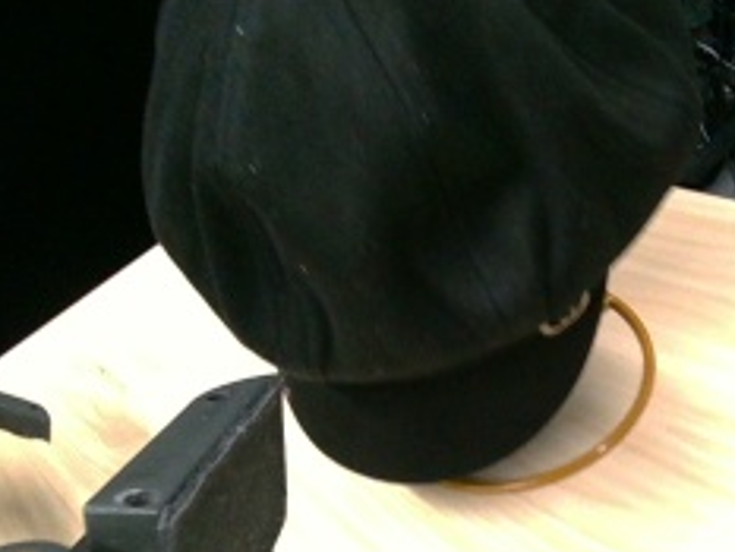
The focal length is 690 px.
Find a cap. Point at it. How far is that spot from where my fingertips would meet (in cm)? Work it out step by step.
Where the fingertips would meet: at (504, 405), depth: about 11.2 cm
Cap: at (414, 190), depth: about 20.1 cm
Forward = object depth - fingertip depth = 20.1 - 11.2 = 8.9 cm
Right of the fingertips: about -1.9 cm
Down from the fingertips: about -5.8 cm
Distance = sqrt(forward^2 + right^2 + down^2) = sqrt(8.9^2 + (-1.9)^2 + (-5.8)^2) = 10.8 cm
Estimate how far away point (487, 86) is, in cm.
19.4
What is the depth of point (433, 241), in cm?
21.0
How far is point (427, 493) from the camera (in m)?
0.351
